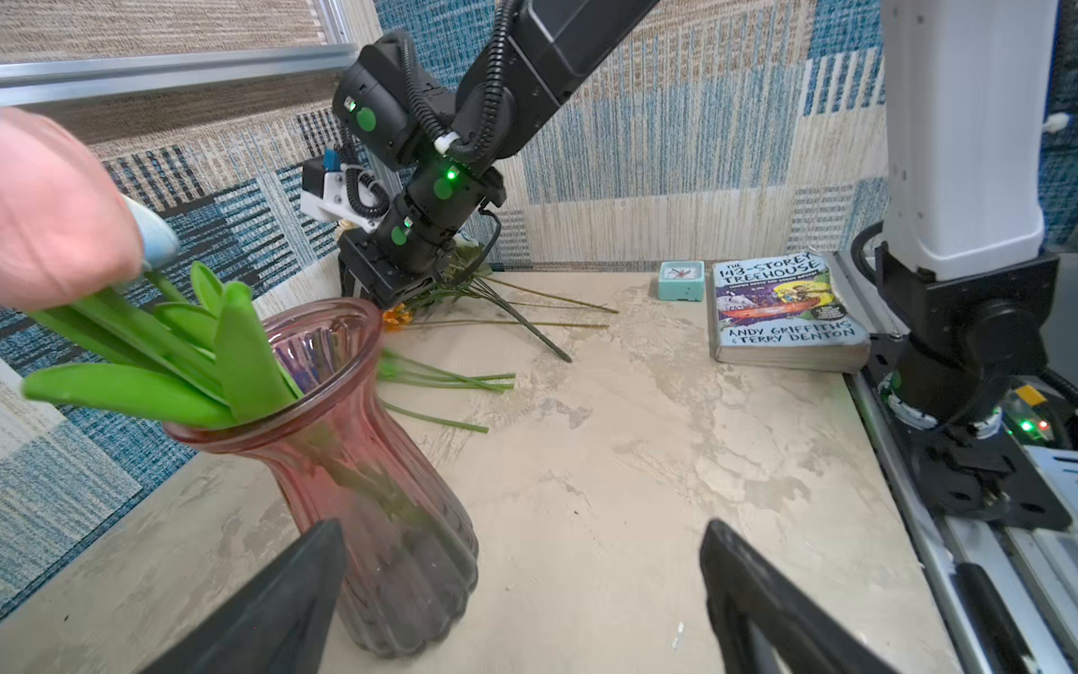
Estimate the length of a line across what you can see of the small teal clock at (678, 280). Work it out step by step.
Physical size ≈ 6.3 cm
Endpoints: (657, 280), (704, 282)
Size in pixels = √((704 - 657)² + (282 - 280)²) = 47 px
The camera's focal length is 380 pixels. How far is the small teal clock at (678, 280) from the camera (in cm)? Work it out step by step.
Depth = focal length × physical size / size in pixels = 380 × 6.3 / 47 = 50.9 cm
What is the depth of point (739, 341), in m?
0.421
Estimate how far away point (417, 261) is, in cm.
33.9
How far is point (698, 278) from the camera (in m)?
0.532
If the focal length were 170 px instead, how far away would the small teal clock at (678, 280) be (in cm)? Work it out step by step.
Depth = focal length × physical size / size in pixels = 170 × 6.3 / 47 = 22.8 cm
